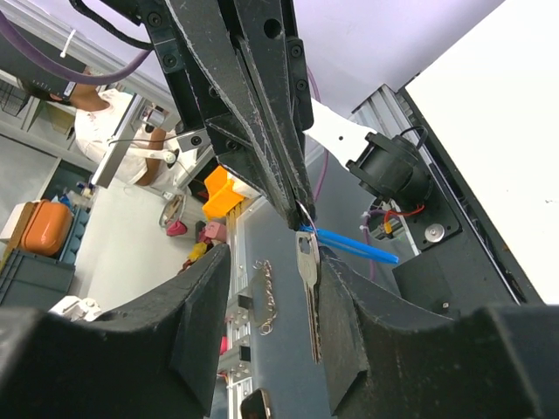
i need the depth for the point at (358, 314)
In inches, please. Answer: 3.0 in
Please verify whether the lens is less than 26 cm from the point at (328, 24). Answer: Nope
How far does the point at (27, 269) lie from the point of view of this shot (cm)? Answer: 186.3 cm
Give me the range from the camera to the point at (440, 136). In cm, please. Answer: 57.7 cm
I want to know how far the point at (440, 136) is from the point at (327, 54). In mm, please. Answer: 279 mm
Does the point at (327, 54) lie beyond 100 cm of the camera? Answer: Nope
